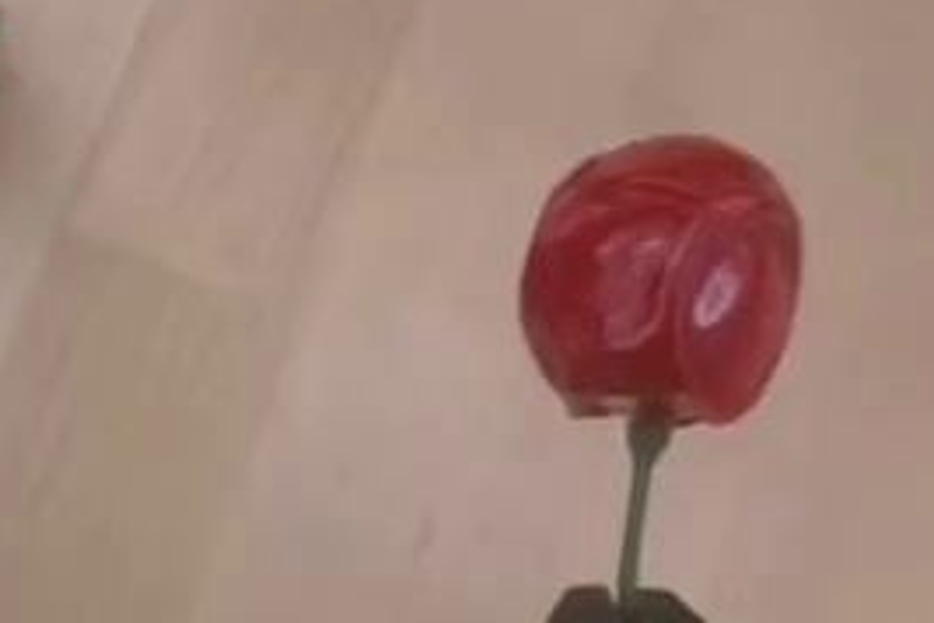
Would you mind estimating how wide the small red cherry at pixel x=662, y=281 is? About 2.4 centimeters.
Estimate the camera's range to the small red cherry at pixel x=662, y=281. About 9.1 centimeters.
